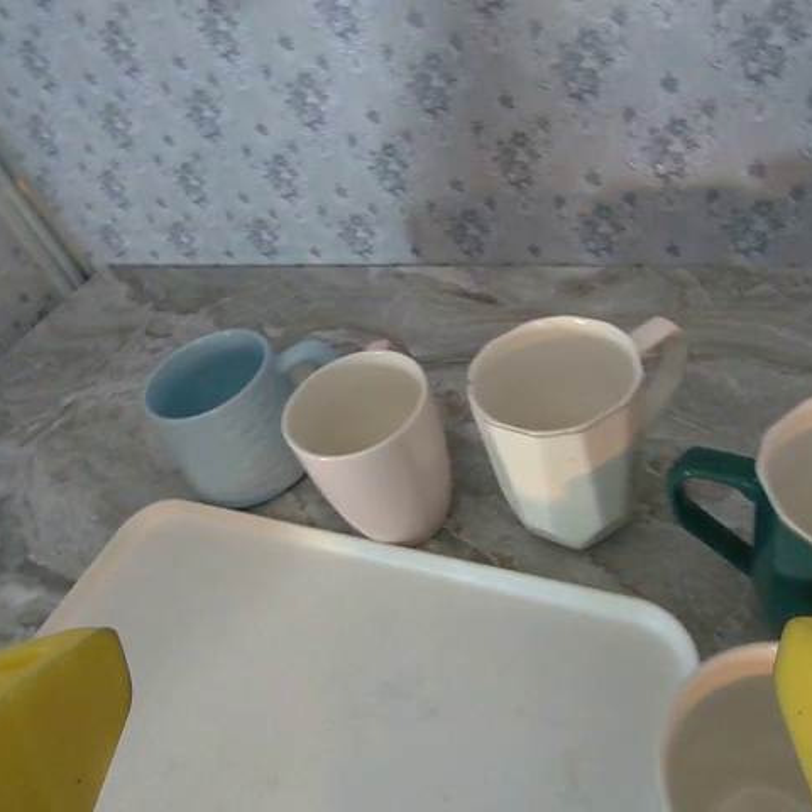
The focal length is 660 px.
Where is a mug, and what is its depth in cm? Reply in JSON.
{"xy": [562, 393], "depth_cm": 34.6}
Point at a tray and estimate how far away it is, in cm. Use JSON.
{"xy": [317, 669], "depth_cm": 35.8}
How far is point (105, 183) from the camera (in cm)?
71.6
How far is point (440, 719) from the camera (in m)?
0.322
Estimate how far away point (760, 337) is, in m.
0.455
